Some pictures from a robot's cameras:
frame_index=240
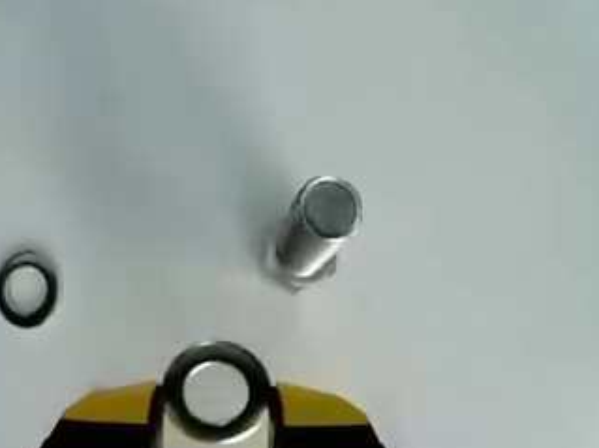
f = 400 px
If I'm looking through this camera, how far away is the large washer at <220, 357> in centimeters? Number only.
12.3
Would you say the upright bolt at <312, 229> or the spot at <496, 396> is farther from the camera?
spot at <496, 396>
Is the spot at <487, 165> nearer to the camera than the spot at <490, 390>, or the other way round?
spot at <490, 390>
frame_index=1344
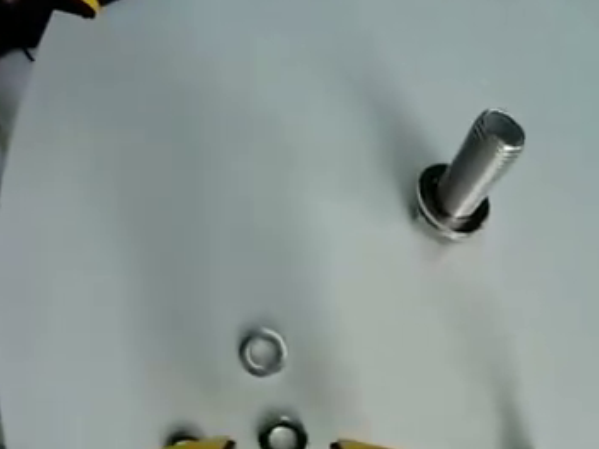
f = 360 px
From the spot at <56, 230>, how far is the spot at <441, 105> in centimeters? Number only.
22.9
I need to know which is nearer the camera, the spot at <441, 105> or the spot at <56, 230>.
spot at <56, 230>
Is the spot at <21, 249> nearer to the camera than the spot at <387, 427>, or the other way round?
spot at <387, 427>
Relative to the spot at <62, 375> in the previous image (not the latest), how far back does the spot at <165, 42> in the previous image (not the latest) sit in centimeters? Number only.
5.0
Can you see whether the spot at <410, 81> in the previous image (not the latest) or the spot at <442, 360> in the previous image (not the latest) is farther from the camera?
spot at <410, 81> in the previous image (not the latest)
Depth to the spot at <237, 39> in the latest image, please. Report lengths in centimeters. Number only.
22.8
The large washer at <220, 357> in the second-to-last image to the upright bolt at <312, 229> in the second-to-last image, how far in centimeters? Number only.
5.5
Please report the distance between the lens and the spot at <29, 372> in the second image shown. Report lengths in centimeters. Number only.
12.9
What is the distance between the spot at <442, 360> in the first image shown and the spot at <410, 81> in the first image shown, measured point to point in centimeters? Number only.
14.0
